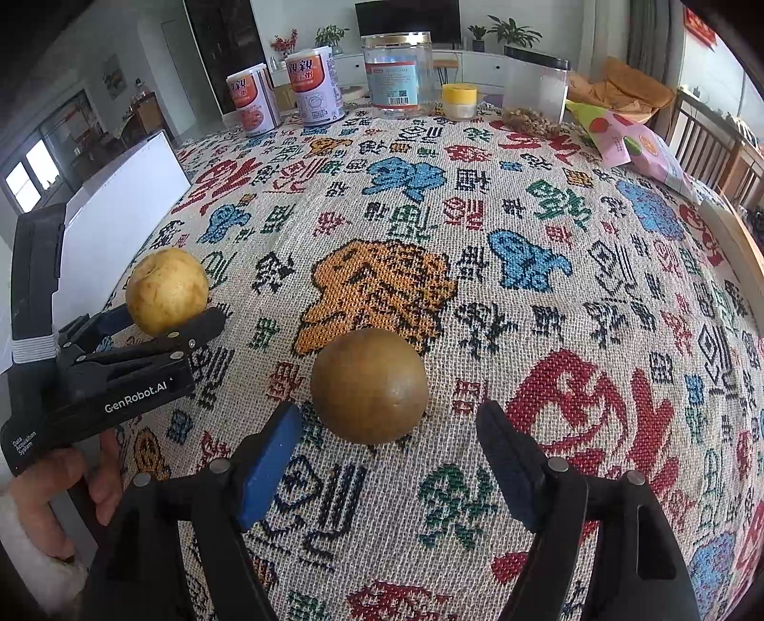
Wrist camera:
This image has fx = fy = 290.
Is the round brown fruit seen at (369,385) less than 4 inches wide?
yes

Tell me if the patterned cloth seen at (478,239) is up or down from the round brown fruit seen at (369,385) in this photo.
up

Camera-relative depth: does the patterned cloth seen at (478,239) move closer or farther to get to the round brown fruit seen at (369,385)?
closer

